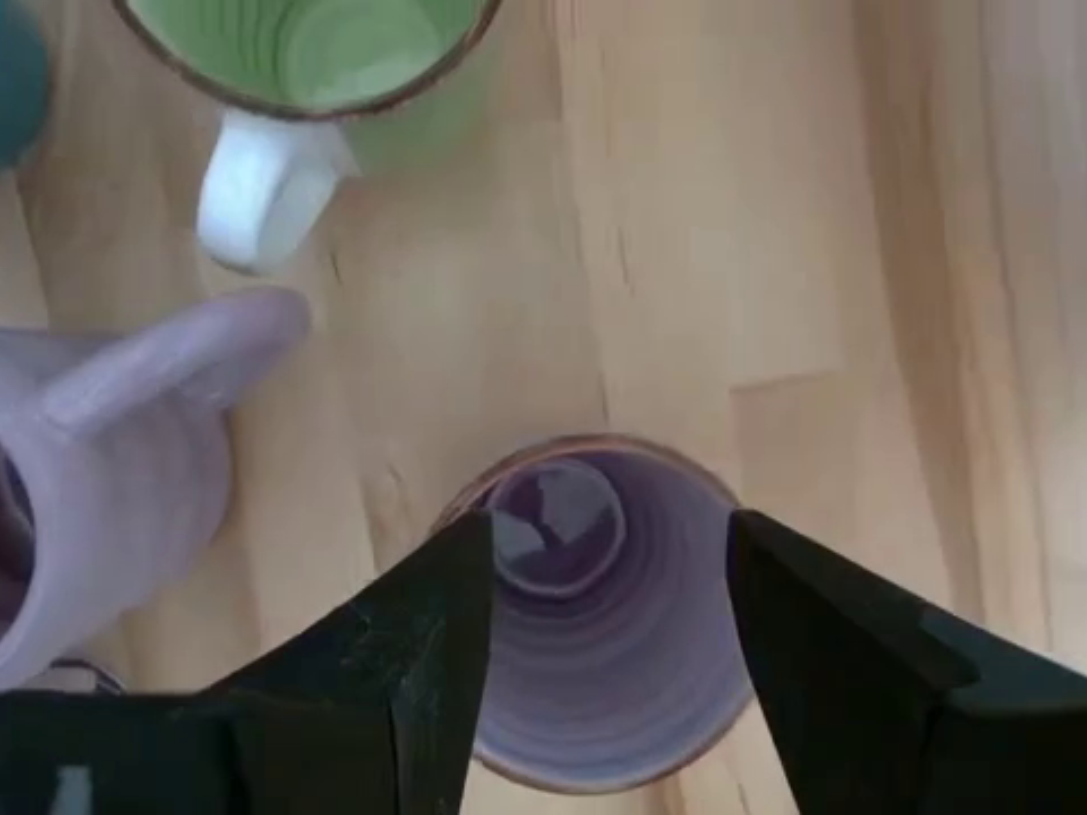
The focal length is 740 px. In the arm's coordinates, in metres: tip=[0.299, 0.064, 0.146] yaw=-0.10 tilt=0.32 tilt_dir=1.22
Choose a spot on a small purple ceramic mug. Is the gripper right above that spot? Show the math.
Small purple ceramic mug: at (587, 592)
Where the gripper would land: (543, 440)
Offset right in the image ~ 0.014 m
Offset up in the image ~ -0.053 m
Image right, in the arm's axes = (cos(yaw), sin(yaw)) = (cos(-0.10), sin(-0.10)) = (0.995, -0.100)
Image up, in the arm's axes = (-sin(yaw), cos(yaw)) = (0.100, 0.995)
Move = offset right * image right + offset up * image up = 0.014 * (0.995, -0.100) + (-0.053) * (0.100, 0.995) = (0.009, -0.054) m
New position = tip + move = (0.299, 0.064) + (0.009, -0.054) = (0.308, 0.010) m
Length of the move = sqrt(0.009**2 + (-0.054)**2) = 0.055 m
Lined up (within 0.02 m)? 0.055 >= 0.02, so no
